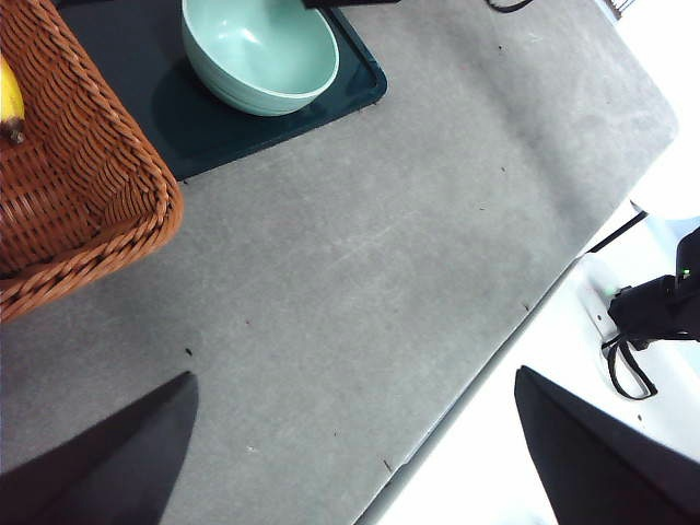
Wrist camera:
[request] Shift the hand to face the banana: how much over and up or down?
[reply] 7.5 inches left and 2.4 inches up, then it's aligned.
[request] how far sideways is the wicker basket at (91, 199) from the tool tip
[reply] For the wicker basket: 6.4 inches left.
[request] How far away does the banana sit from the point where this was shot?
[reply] Estimated at 10.7 inches.
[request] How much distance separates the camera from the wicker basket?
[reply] Estimated at 11.9 inches.
